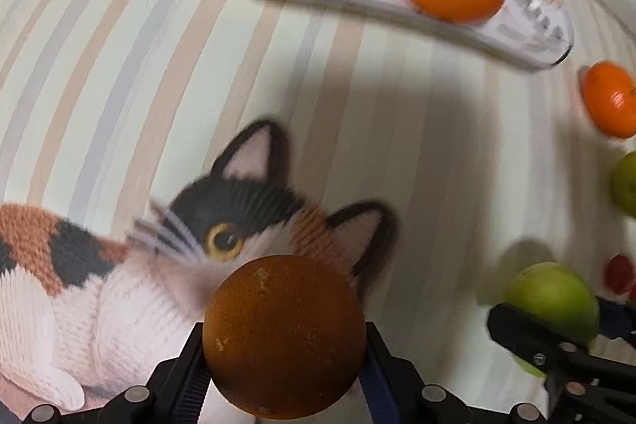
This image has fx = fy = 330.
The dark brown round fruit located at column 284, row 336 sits 8.4 cm from the camera.
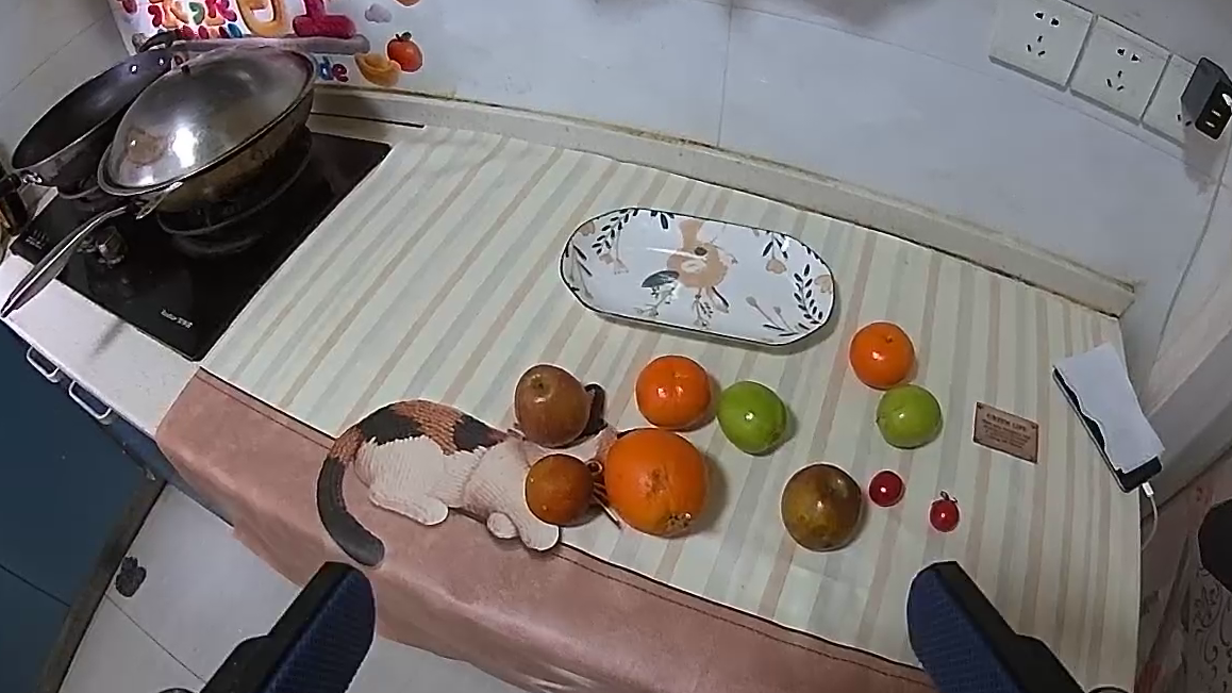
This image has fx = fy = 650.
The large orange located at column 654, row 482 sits 45.7 cm from the camera.
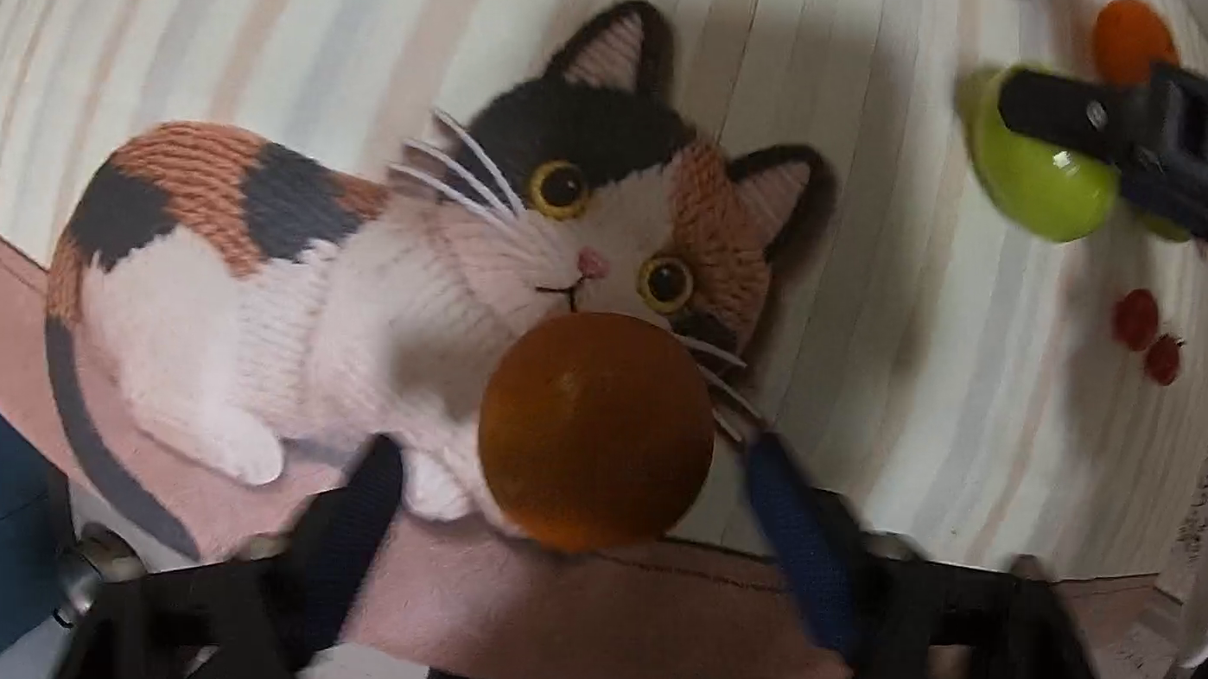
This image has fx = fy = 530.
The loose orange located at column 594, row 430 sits 9.5 cm from the camera.
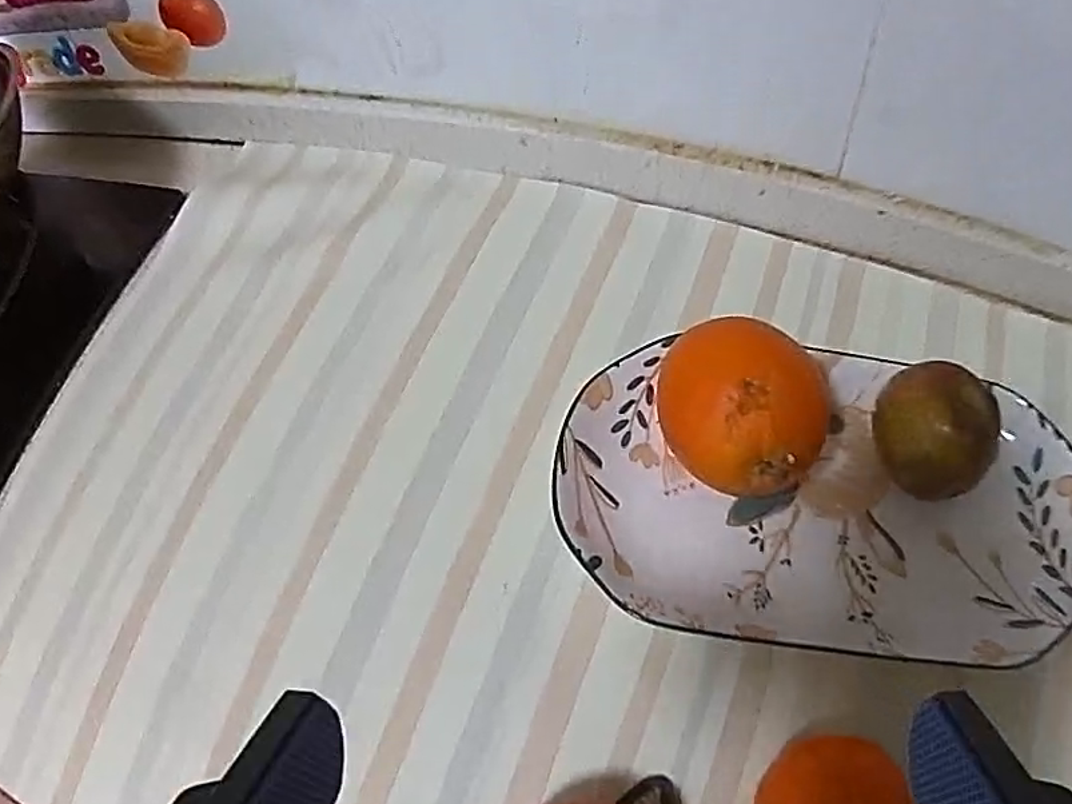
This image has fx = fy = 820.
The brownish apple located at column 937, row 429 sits 34.9 cm from the camera.
